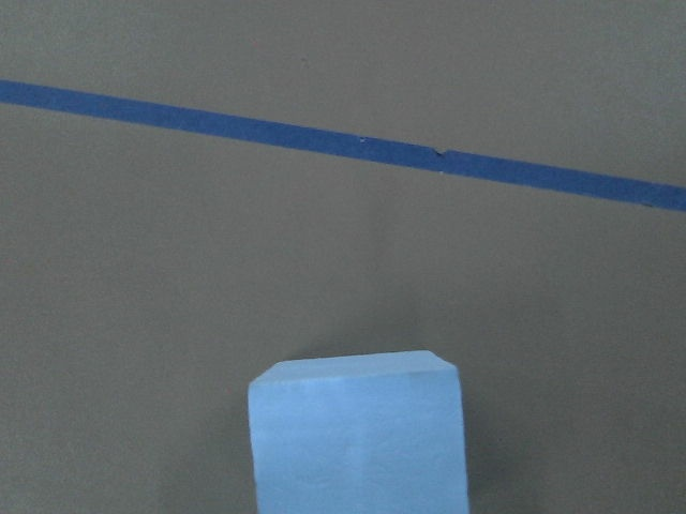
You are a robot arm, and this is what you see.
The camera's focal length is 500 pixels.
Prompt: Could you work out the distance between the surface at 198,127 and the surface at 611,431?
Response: Around 20.7cm

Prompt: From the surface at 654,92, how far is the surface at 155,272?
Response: Around 21.9cm

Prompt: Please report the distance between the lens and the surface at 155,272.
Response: Around 20.6cm

